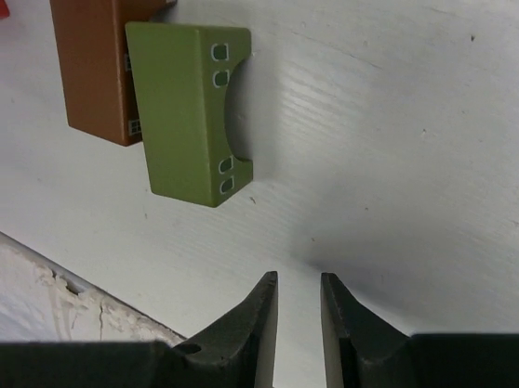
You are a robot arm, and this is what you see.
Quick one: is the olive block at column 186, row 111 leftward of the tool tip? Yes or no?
yes

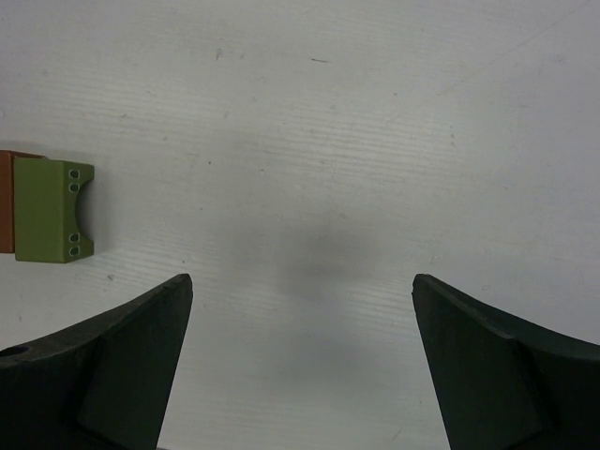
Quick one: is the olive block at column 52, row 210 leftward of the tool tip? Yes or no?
yes

